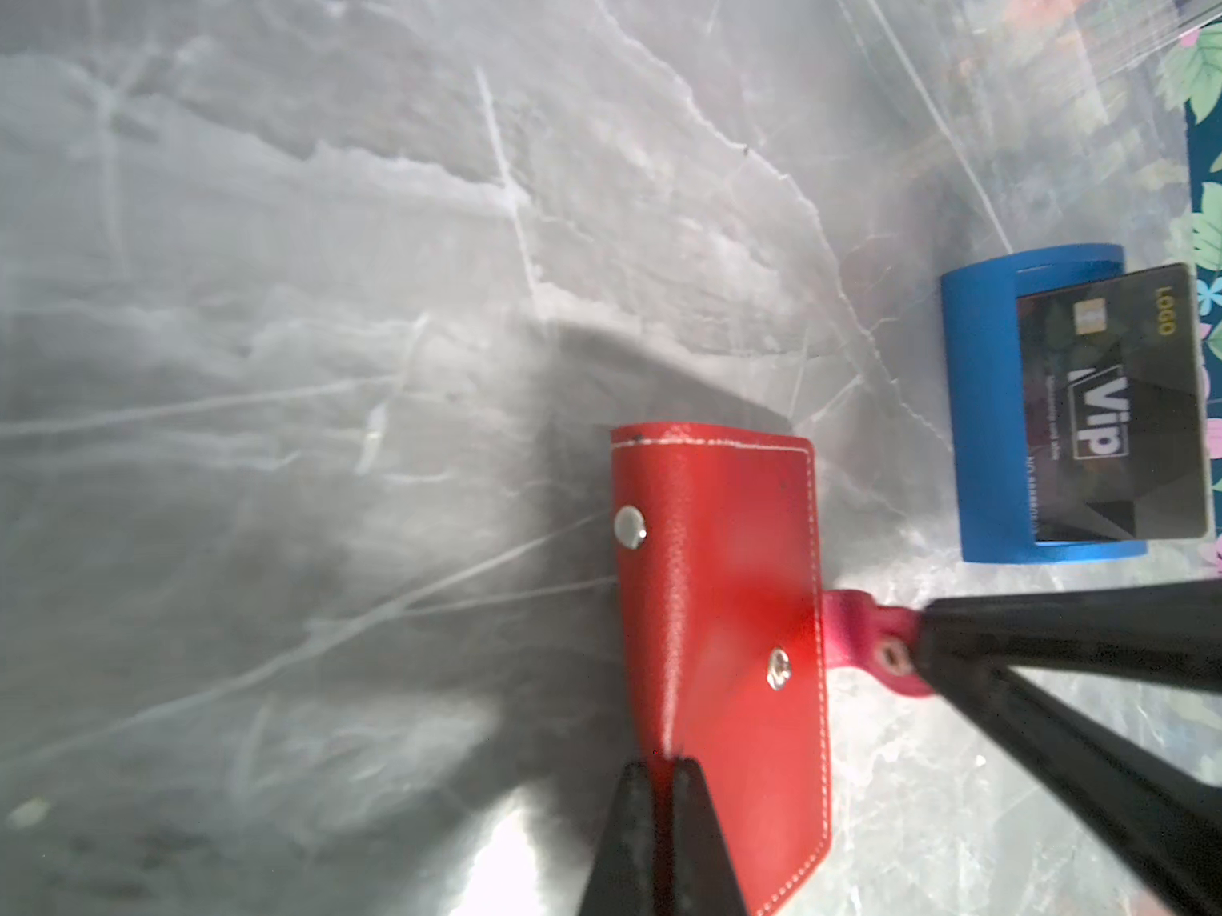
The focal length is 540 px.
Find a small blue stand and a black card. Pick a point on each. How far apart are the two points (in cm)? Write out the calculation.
Small blue stand: at (983, 288), depth ≈ 20.0 cm
Black card: at (1106, 338), depth ≈ 19.0 cm
Gap across the image ≈ 4.3 cm
Depth gap = 20.0 - 19.0 = 1.0 cm
Total distance = sqrt(gap across the image^2 + depth gap^2) = sqrt(4.3^2 + 1.0^2) = 4.4 cm
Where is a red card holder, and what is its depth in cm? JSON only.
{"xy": [722, 571], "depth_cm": 10.6}
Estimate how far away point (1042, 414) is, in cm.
19.9
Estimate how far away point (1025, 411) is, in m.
0.202
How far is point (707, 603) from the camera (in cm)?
10.3
